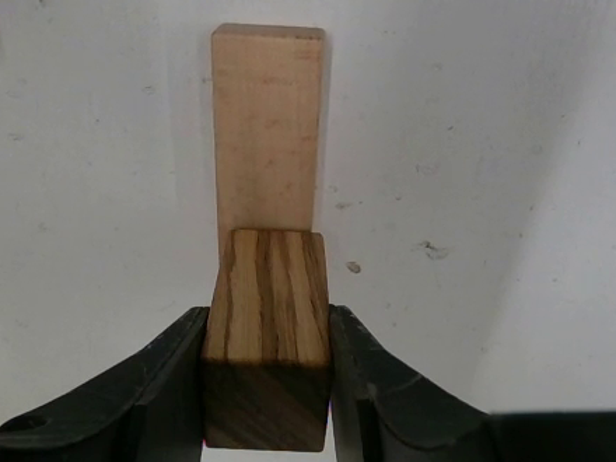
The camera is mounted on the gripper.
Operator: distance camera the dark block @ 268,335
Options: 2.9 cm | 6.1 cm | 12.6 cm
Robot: 12.6 cm
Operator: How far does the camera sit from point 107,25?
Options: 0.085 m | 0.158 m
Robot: 0.158 m
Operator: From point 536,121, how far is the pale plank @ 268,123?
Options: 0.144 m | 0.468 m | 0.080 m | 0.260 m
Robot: 0.080 m
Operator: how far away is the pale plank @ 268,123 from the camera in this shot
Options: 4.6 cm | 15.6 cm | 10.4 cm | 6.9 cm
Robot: 15.6 cm
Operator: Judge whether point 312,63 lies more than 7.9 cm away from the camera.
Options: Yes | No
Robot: Yes
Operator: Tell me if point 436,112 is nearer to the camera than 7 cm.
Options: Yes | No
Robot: No
